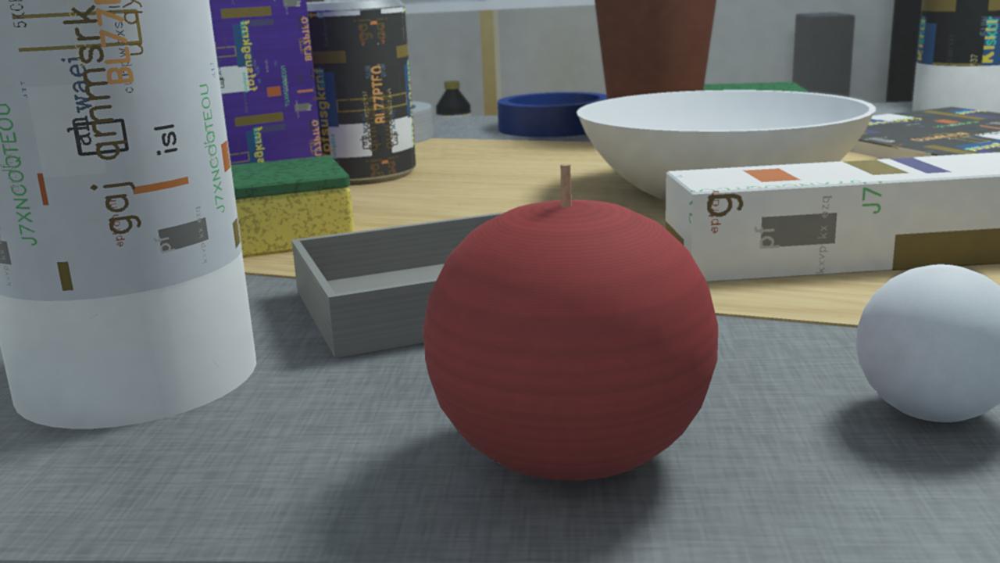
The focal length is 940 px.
In terms of distance from the camera, does the spot at pixel (850, 507) exceed the spot at pixel (351, 98)?
Answer:
no
From the camera, how far is the ball at pixel (933, 343)? Use cm. Round it. Write numbers in words.
Answer:
twenty-four centimetres
What's the depth of the spot at pixel (187, 138) in this frame? Use cm. Round it. Write numbers in words.
Answer:
twenty-seven centimetres
how far away is the bowl at pixel (725, 148) from the camera in this shot
Use cm. Round it. Write numbers in words.
Answer:
forty-four centimetres
please estimate depth for the spot at pixel (21, 181)
Use cm. Round it. Write numbers in words.
Answer:
twenty-five centimetres
The can at pixel (363, 87) and the spot at pixel (469, 378): which one is nearer to the camera?
Answer:
the spot at pixel (469, 378)
Does the spot at pixel (266, 90) sit beyond the 23 centimetres mark from the camera?
Answer:
yes
distance from camera to the spot at pixel (541, 414)? Use cm. Round it. Write numbers in words.
Answer:
twenty centimetres
